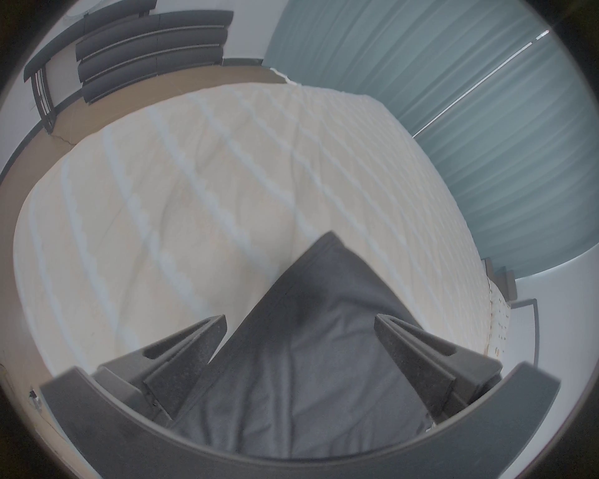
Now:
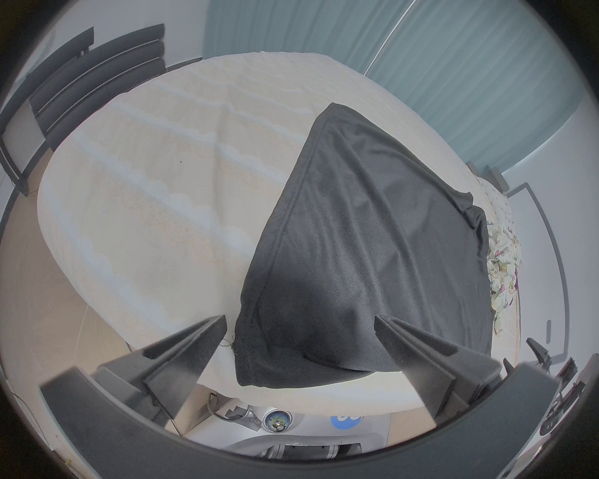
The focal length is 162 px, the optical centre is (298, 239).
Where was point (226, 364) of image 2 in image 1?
out of view
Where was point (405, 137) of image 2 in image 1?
[420, 268]
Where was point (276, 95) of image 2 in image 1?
[241, 208]
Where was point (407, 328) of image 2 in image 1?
on the gripper
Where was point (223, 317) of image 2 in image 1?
on the gripper
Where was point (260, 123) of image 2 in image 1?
[176, 295]
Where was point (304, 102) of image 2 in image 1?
[280, 228]
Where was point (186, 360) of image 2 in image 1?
on the gripper
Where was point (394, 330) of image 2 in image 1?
on the gripper
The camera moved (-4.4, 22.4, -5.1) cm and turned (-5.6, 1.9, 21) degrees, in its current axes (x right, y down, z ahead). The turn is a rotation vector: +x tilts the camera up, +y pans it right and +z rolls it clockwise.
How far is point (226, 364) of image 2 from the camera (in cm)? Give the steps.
Match in image 1: out of view, so can't triangulate
Depth by eye ~ 8.7 cm
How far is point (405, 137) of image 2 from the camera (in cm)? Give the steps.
Match in image 1: (420, 268)
Lens distortion: too large to triangulate
Depth by eye ~ 35.6 cm
